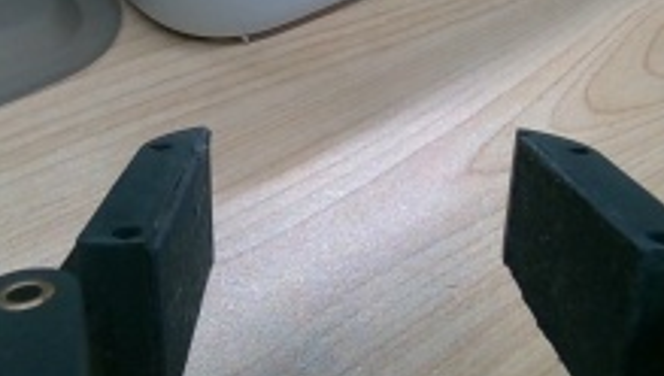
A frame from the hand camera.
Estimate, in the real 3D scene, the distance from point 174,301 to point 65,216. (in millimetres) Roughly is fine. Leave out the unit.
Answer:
72
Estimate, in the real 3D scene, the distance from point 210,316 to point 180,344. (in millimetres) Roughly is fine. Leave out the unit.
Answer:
48
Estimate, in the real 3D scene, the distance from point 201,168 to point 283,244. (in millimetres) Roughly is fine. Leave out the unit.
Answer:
51
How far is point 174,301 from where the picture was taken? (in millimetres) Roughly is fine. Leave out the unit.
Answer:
78
